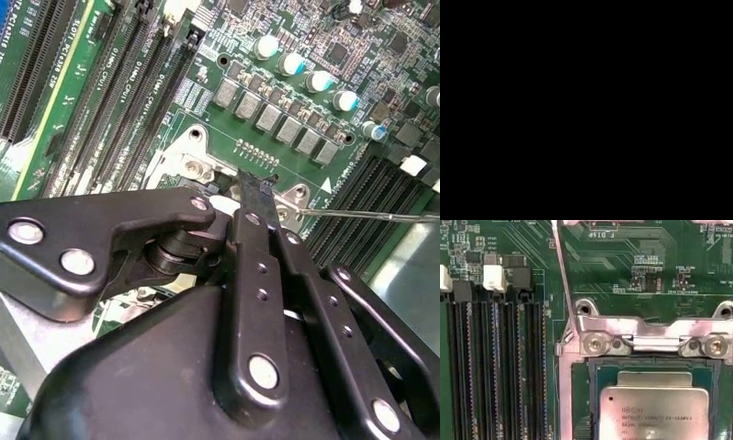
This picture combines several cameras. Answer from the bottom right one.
Input: Along the viewing direction, how far away is the point at (670,297)?
(A) 0.154 metres
(B) 0.234 metres
(C) 0.101 metres
(D) 0.358 metres
Output: A
Input: Please compute the straight-line distance between the point at (452,323) and the point at (592,257).
(A) 0.007 metres
(B) 0.015 metres
(C) 0.060 metres
(D) 0.030 metres
Output: C
Input: Say the depth of the point at (610,386).
(A) 0.079 metres
(B) 0.153 metres
Output: B
Input: How far are the point at (490,255) and the point at (610,386) from each other?
(A) 0.139 metres
(B) 0.068 metres
Output: B
Input: Any idea how far the point at (557,420) is from the point at (670,297)?
(A) 0.046 metres
(B) 0.067 metres
Output: B
Input: How far off is the point at (689,304) from whoever took this picture?
(A) 0.515 metres
(B) 0.153 metres
(C) 0.281 metres
(D) 0.083 metres
Output: B
Input: Estimate the camera's range to the point at (557,420).
(A) 0.084 metres
(B) 0.164 metres
Output: B
Input: From where this photo was taken, how far away is the point at (452,323)?
(A) 0.163 metres
(B) 0.111 metres
Output: A
